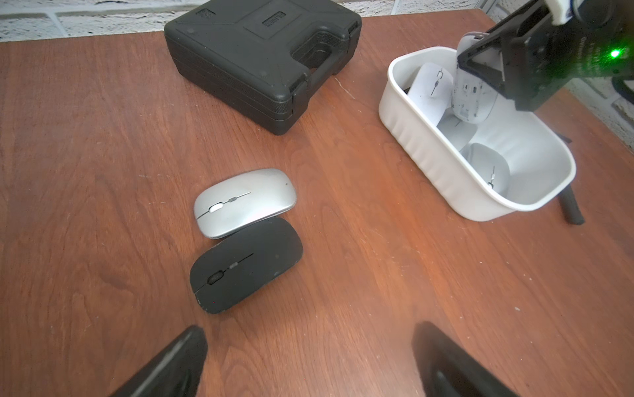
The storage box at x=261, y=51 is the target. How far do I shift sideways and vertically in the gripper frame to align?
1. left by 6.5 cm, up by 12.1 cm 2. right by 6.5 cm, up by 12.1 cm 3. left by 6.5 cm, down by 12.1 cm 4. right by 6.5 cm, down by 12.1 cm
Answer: 1. left by 6.5 cm, up by 12.1 cm
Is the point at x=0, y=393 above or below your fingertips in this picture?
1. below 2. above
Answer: 1. below
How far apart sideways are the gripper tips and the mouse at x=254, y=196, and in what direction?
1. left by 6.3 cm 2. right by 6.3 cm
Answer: 1. left by 6.3 cm
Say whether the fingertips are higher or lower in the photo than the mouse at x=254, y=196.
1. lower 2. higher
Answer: 1. lower
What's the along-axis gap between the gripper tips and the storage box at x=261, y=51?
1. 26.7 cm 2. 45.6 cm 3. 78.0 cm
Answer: 1. 26.7 cm
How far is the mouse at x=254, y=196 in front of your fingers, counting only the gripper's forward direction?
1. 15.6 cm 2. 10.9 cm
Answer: 1. 15.6 cm
